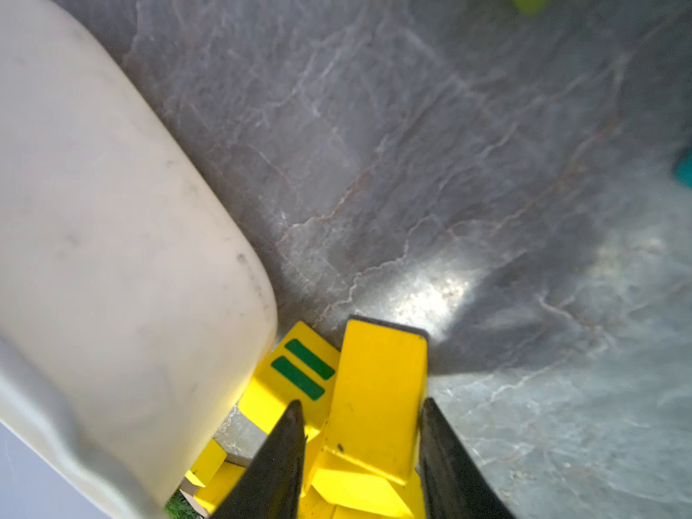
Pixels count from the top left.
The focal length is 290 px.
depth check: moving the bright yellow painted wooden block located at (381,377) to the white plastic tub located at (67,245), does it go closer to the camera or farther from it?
closer

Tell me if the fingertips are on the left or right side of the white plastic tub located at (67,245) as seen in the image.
right

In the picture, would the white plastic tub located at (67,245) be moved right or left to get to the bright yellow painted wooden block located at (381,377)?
right

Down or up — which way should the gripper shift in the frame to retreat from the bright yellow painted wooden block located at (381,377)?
down

